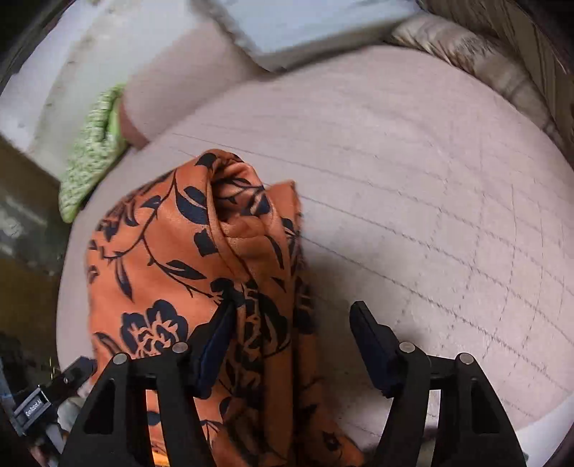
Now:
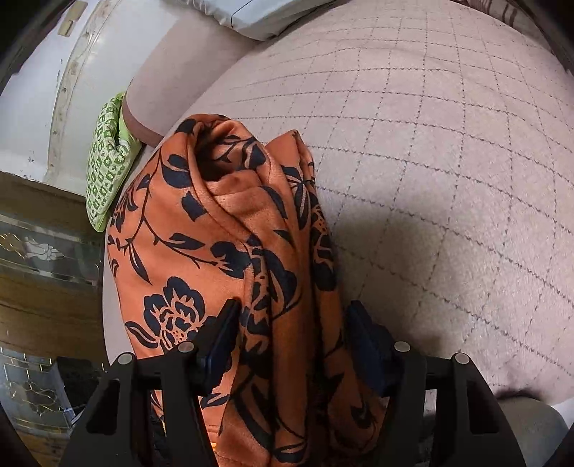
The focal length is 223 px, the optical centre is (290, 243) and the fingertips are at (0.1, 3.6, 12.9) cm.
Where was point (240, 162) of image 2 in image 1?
[246, 207]
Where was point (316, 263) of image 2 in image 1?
[298, 309]
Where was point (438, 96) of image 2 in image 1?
[426, 169]
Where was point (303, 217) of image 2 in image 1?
[293, 267]
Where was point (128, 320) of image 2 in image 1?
[98, 331]
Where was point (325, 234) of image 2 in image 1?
[307, 283]
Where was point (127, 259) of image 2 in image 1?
[110, 271]
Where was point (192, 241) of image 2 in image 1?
[192, 271]
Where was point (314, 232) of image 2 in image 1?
[298, 280]
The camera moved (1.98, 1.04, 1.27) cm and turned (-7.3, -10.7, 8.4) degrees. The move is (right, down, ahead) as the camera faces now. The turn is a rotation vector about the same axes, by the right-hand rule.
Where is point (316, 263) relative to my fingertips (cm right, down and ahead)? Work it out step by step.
Same point in image 1: (298, 309)
Lens distortion: small
With the camera's turn undone = (298, 309) rotated by (7.3, 10.7, -8.4) degrees = (347, 276)
Shift in x = 347 - 316 = 31 px
Pixels from centre = 347 - 290 = 57 px
Depth = (focal length * move right - pixels from centre * move ahead) / shift = (223 * 1.98 - 57 * 1.27) / 31 = (441.54 - 72.39) / 31 = 369.15 / 31 = 11.9 cm
Right of the camera = (x - centre x) * depth / focal length = (316 - 290) * 11.9 / 223 = 1.4 cm
Down from the camera = (y - centre y) * depth / focal length = (263 - 243) * 11.9 / 223 = 1.1 cm
From the fingertips = (right, down, depth) - fingertips = (1.4, 1.1, 11.9) - (0.1, 3.6, 12.9) = (1.3, -2.5, -1.0) cm
Is that point where the fingertips would close? no
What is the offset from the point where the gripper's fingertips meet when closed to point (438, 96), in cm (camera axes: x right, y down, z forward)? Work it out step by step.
Same point in image 1: (426, 169)
Lens distortion: too large to triangulate
Depth by eye: about 10.9 cm
Right of the camera: about 10.9 cm
Down from the camera: about -10.8 cm
From the fingertips = (right, down, depth) - fingertips = (10.9, -10.8, 10.9) - (0.1, 3.6, 12.9) = (10.8, -14.4, -2.0) cm
Is that point where the fingertips would close? no
